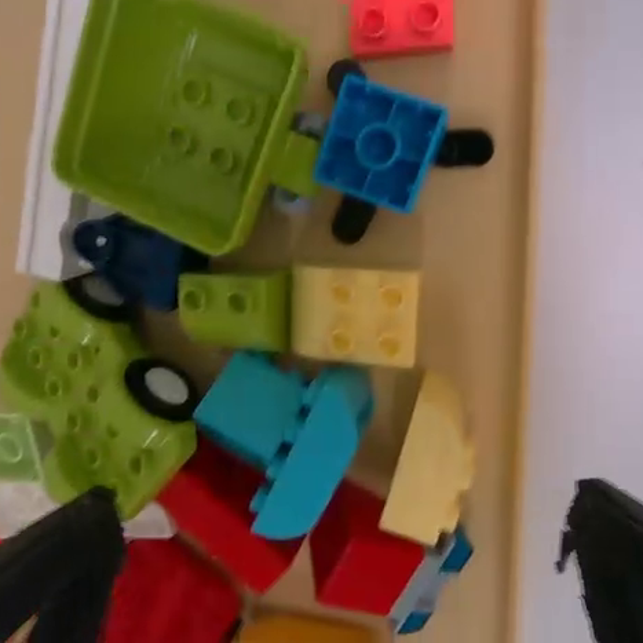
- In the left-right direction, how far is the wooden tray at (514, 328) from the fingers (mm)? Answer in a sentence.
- The horizontal offset in the image from the tool tip to the wooden tray at (514, 328) is 59 millimeters right.
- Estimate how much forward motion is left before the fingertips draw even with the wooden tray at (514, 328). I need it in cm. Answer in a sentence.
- The wooden tray at (514, 328) lies ahead of the gripper tips, along the gripper axis, by 9.6 centimeters.
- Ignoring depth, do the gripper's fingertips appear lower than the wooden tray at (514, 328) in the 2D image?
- Yes.
